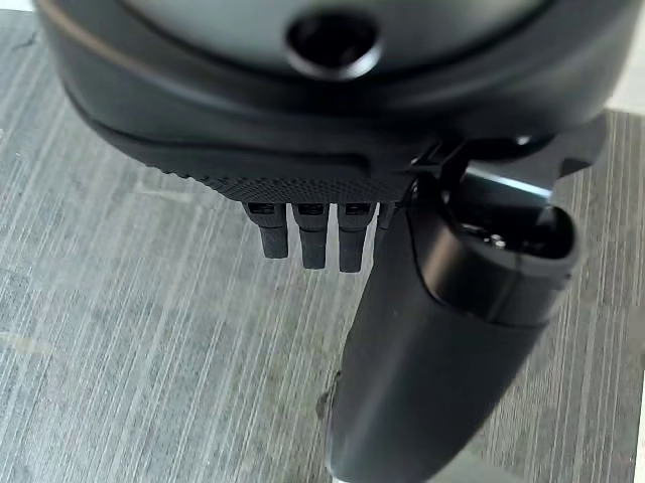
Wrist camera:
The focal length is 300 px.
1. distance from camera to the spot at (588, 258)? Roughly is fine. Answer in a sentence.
The camera is separated from the spot at (588, 258) by 583 millimeters.
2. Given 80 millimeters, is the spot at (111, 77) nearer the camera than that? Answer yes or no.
Yes.
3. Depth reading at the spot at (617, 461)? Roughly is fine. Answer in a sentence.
As far as I can tell, the spot at (617, 461) is 518 millimeters from the camera.
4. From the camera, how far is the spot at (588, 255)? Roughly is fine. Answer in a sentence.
The spot at (588, 255) appears at a camera distance of 584 millimeters.
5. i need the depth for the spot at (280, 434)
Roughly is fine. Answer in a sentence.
In camera coordinates, the spot at (280, 434) has a depth of 458 millimeters.
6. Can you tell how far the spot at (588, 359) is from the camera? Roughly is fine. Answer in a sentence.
The spot at (588, 359) has a depth from the camera of 552 millimeters.
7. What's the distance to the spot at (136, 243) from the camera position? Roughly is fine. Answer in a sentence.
The camera sees the spot at (136, 243) at a depth of 482 millimeters.
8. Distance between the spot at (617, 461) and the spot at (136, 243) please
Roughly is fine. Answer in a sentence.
The distance separating the spot at (617, 461) and the spot at (136, 243) is roughly 883 millimeters.
